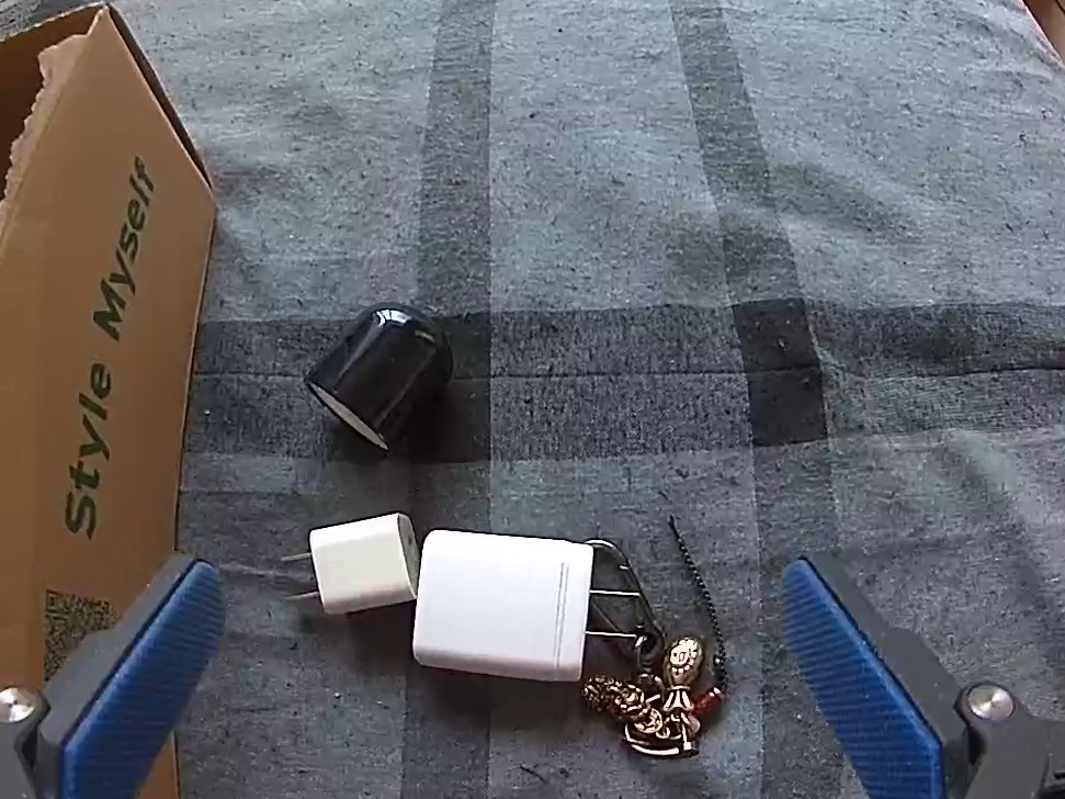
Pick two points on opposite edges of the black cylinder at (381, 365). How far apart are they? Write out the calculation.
Real size ≈ 3.5 cm
Edge pixels: (343, 332), (426, 404)
Size in the image = √((426 − 343)² + (404 − 332)²) = 110 px
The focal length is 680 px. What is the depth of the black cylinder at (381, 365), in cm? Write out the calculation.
Depth = focal length × real size ÷ size in the image = 680 × 3.5 ÷ 110 = 21.6 cm
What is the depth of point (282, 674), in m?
0.198
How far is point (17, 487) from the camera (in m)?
0.135
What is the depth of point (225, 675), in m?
0.197
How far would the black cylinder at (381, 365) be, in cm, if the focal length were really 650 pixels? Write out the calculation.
Depth = focal length × real size ÷ size in the image = 650 × 3.5 ÷ 110 = 20.7 cm
